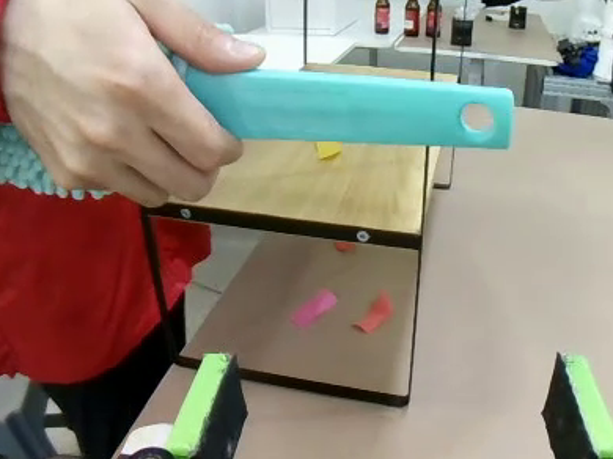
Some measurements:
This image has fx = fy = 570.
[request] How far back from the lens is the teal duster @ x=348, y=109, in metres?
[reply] 0.236 m
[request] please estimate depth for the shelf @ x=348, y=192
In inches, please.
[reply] 15.7 in
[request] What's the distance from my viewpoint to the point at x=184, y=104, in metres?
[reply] 0.226 m
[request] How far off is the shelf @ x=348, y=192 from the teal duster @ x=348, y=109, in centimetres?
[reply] 16.5 cm
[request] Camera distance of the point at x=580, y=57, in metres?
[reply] 1.899 m
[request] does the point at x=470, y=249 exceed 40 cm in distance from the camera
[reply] Yes
